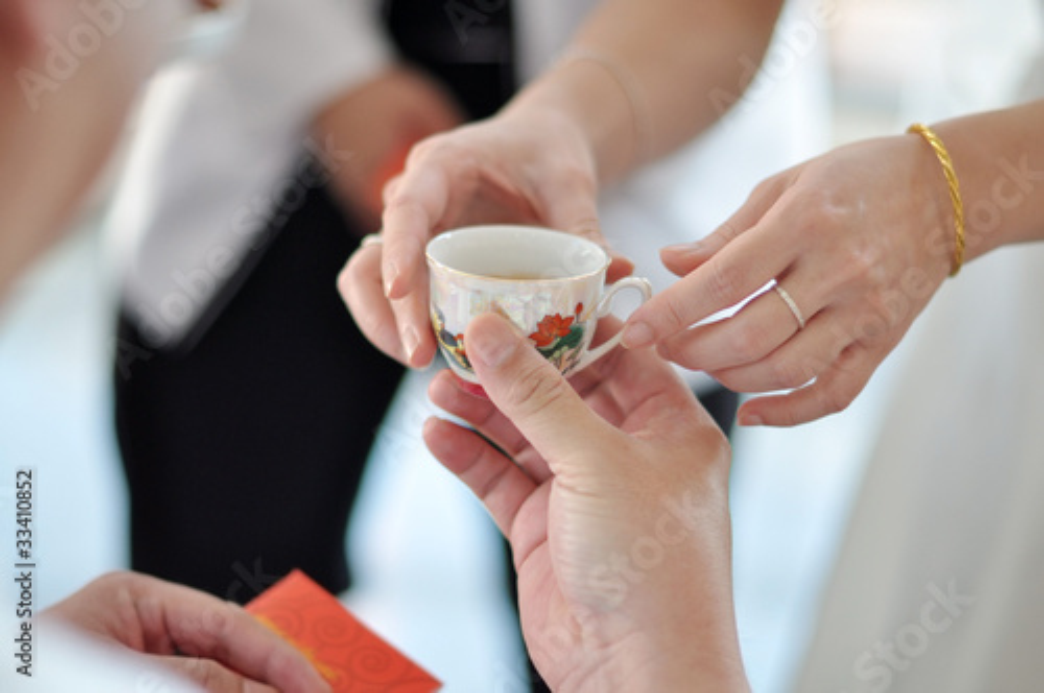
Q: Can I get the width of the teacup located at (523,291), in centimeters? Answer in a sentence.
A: To grasp the teacup located at (523,291), the gripper must open about 6.0 centimeters.
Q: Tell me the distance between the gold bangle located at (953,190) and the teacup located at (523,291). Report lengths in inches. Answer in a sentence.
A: The direct distance between the gold bangle located at (953,190) and the teacup located at (523,291) works out to 6.4 inches.
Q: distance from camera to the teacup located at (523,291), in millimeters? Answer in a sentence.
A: In camera coordinates, the teacup located at (523,291) has a depth of 477 millimeters.
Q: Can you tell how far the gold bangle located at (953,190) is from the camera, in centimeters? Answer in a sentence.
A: The distance between the lens and the gold bangle located at (953,190) is 49.6 centimeters.
